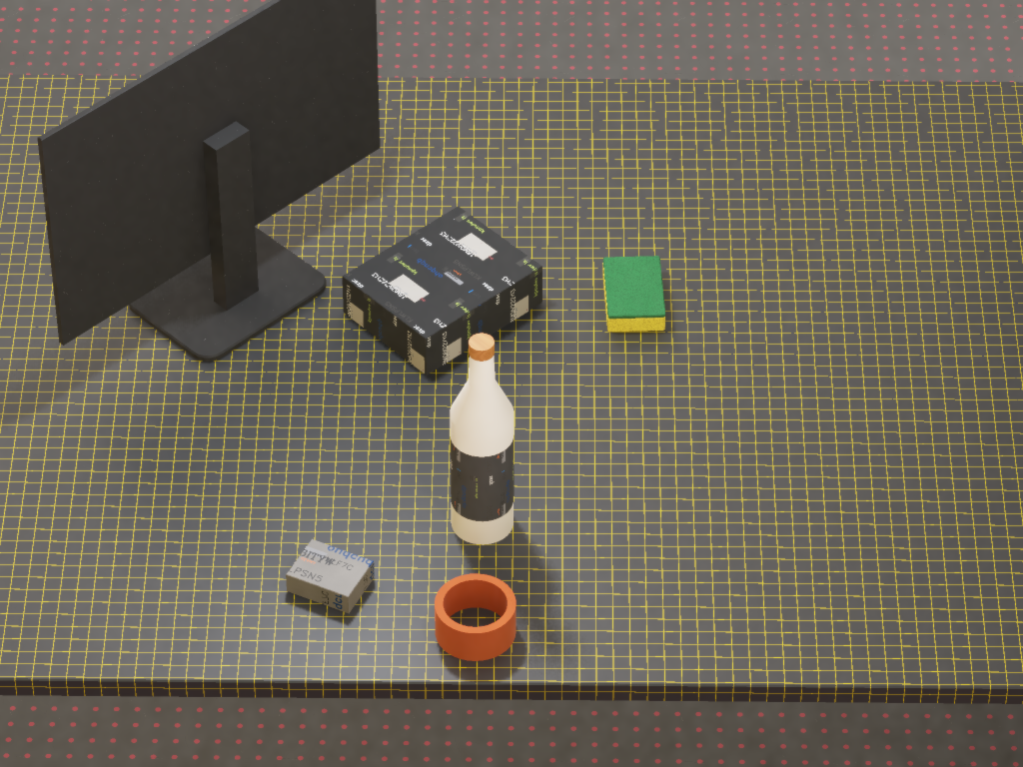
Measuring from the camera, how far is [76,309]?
4.874 meters

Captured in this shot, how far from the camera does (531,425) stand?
4.920 metres

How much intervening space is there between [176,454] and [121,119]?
0.432 m

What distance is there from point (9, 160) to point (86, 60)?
4.918ft

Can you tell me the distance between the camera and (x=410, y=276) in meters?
5.025

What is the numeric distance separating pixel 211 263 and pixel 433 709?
0.954 meters

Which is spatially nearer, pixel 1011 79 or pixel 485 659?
pixel 485 659

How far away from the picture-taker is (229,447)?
4.891 meters

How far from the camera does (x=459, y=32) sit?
22.376ft

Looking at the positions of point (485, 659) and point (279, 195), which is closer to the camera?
point (485, 659)

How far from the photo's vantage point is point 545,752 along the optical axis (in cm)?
563.4

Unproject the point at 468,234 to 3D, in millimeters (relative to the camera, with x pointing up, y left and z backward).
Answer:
(193, 56, -5084)

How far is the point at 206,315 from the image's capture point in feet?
16.575

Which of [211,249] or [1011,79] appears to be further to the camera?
[1011,79]

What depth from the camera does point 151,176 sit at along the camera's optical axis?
4.848 metres

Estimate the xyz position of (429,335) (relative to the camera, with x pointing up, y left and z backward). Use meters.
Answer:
(0.061, 0.104, -4.946)

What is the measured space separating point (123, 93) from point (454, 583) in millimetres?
711
